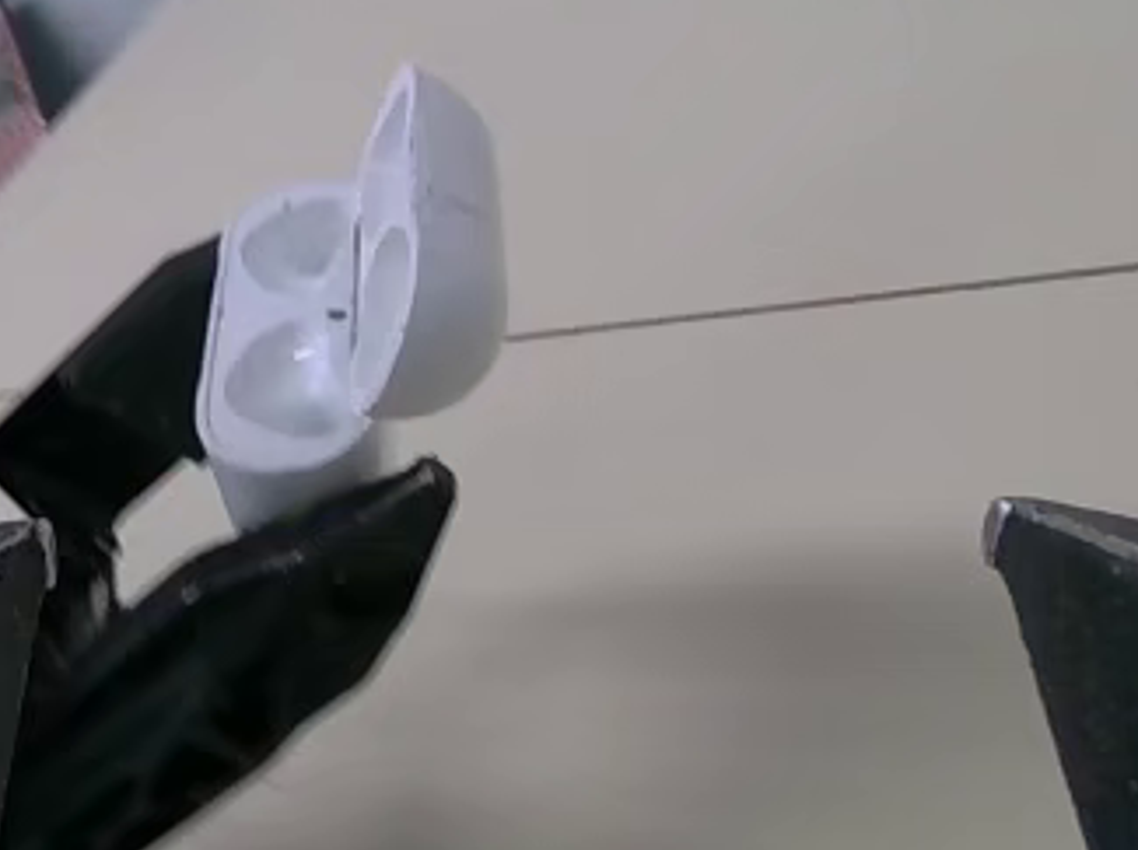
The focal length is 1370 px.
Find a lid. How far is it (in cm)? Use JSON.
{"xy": [425, 239], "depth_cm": 15.2}
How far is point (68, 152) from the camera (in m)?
0.82
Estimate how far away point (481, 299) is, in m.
0.16
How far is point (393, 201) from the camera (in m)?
0.16
